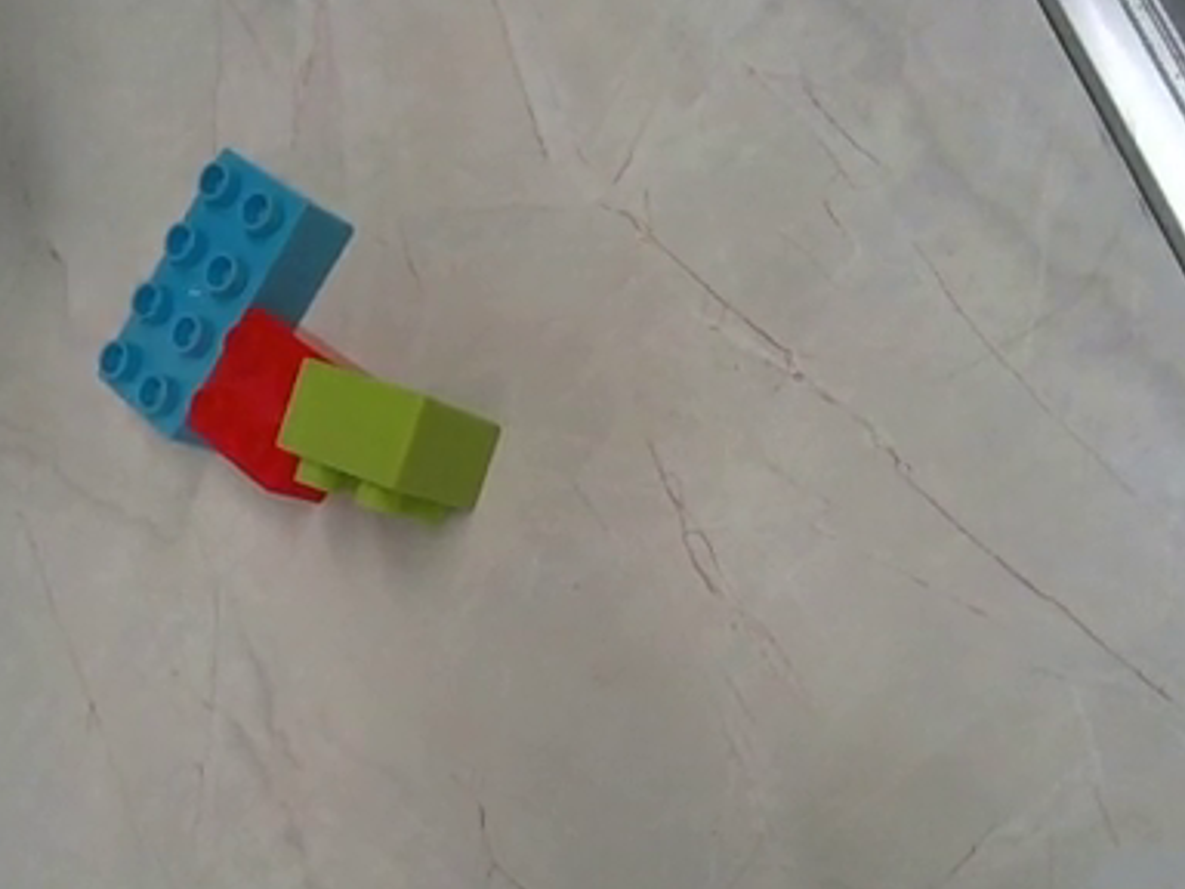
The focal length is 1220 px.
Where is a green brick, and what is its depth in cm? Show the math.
Pixel: (411, 458)
Edges: (288, 413), (483, 482)
Size in pixels = sqrt((483 - 288)^2 + (482 - 413)^2) = 207 px
True size ≈ 4.3 cm
Depth = focal length * true size / size in pixels = 1220 * 4.3 / 207 = 25.3 cm
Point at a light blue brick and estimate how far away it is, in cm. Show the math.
Pixel: (254, 242)
Edges: (146, 414), (288, 187)
Size in pixels = sqrt((288 - 146)^2 + (414 - 187)^2) = 268 px
True size ≈ 6.2 cm
Depth = focal length * true size / size in pixels = 1220 * 6.2 / 268 = 28.2 cm
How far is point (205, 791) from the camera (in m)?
0.286
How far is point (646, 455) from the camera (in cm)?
24.0
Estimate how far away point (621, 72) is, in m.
0.254
